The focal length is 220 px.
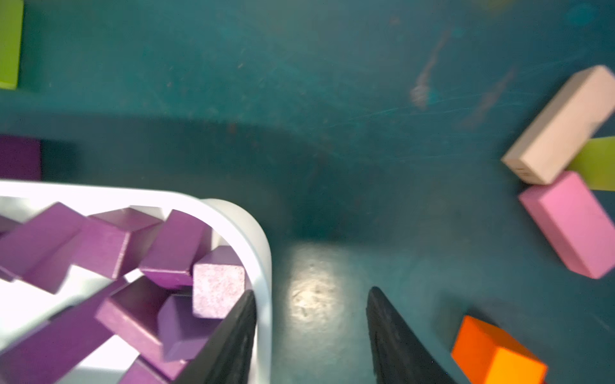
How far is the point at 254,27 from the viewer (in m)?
0.155

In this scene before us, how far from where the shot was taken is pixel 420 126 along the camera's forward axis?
0.506 feet

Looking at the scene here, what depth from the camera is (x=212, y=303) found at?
0.114 meters

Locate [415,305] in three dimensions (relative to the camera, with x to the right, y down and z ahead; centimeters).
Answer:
(7.8, 8.2, 15.5)

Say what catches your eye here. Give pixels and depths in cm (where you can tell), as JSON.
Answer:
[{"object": "bare dark green tabletop", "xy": [332, 99], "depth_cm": 15.5}, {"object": "shallow white plastic storage bin", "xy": [260, 239]}]

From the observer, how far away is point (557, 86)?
15.3cm

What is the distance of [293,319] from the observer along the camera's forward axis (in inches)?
6.13

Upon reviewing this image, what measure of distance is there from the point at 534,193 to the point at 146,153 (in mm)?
270

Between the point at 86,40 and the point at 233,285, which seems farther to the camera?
the point at 86,40

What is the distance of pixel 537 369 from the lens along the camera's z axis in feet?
0.409

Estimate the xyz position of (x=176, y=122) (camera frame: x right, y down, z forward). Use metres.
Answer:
(-0.094, -0.041, 0.156)

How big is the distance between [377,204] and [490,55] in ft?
0.418

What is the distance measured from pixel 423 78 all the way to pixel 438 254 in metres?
0.118

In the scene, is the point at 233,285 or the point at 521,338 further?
the point at 521,338

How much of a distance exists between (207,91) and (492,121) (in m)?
0.205

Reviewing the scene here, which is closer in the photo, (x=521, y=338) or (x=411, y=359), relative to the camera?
(x=411, y=359)

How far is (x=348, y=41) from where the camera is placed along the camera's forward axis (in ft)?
0.507

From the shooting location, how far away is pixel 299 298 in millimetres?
156
